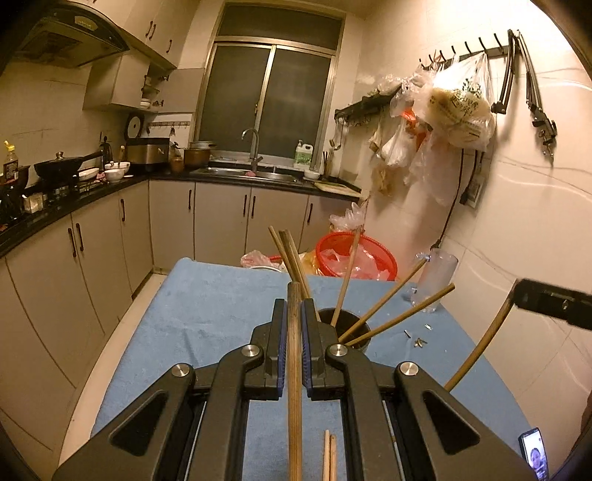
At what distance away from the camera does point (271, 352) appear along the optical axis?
0.082 m

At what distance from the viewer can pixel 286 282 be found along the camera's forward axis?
1.717ft

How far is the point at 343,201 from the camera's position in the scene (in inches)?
57.49

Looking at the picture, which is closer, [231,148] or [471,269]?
[471,269]

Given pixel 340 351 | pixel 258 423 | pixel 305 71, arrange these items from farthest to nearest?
pixel 305 71, pixel 258 423, pixel 340 351

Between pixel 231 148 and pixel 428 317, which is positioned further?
pixel 231 148

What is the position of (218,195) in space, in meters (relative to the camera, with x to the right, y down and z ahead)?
(-0.489, -0.329, 1.363)

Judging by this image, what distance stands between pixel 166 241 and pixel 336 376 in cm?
167.4

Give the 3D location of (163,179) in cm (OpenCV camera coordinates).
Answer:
(-85.9, -44.0, 126.4)

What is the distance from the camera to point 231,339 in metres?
0.336

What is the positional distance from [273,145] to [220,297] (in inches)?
68.92

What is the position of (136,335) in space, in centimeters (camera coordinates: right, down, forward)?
(-25.2, 14.1, 27.7)

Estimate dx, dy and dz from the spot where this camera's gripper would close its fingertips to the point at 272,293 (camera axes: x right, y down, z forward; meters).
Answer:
(-0.048, 0.064, 0.344)

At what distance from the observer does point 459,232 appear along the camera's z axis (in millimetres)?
609

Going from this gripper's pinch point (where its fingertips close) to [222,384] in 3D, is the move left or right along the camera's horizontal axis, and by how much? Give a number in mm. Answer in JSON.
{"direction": "left", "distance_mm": 24}

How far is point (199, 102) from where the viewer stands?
5.085ft

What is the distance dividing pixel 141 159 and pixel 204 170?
0.491 meters

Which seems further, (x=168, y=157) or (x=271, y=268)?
(x=168, y=157)

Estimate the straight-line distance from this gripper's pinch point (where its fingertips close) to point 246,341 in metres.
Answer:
0.252

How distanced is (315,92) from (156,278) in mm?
2055

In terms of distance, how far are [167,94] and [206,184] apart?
1.093 metres

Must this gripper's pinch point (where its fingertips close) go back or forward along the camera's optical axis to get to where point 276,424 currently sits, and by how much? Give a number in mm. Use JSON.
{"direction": "forward", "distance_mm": 86}

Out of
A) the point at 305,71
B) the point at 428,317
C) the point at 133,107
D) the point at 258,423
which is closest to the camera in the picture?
the point at 258,423

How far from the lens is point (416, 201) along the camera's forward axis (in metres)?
0.858

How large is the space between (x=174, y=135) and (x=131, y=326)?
154.9 cm

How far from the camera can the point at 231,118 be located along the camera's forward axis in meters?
1.705

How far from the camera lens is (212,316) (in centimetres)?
37.3
